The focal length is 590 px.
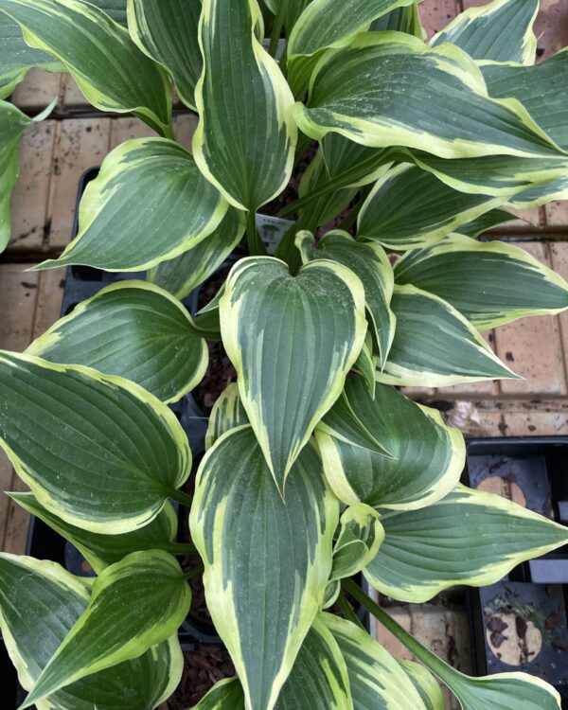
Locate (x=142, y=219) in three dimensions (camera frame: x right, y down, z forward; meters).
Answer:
(-0.14, -0.13, 0.57)

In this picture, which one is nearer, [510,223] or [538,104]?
[538,104]

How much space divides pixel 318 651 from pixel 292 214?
61 centimetres

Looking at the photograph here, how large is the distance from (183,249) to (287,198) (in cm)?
48

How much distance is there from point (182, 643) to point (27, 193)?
2.62ft

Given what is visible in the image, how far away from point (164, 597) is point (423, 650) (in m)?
0.28

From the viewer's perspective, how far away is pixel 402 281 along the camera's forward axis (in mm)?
748

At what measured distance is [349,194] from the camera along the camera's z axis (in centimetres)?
81

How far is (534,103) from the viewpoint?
560 mm

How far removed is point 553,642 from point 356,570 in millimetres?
505

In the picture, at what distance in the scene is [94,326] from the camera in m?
0.60

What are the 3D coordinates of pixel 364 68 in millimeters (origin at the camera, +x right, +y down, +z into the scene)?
(75, -266, 545)

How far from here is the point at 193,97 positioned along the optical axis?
72cm

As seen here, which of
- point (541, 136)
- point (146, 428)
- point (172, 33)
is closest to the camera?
point (541, 136)

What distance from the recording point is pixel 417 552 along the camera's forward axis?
2.05 ft

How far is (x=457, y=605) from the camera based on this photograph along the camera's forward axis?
2.89 ft

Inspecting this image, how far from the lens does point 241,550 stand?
0.51 metres

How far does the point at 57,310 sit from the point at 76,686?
619mm

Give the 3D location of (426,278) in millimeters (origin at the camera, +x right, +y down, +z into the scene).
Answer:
(176, -94, 724)

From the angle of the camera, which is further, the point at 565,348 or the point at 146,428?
the point at 565,348

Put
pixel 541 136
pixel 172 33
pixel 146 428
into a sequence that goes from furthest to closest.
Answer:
1. pixel 172 33
2. pixel 146 428
3. pixel 541 136

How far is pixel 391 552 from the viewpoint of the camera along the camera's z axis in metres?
0.63

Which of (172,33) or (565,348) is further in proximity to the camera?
(565,348)
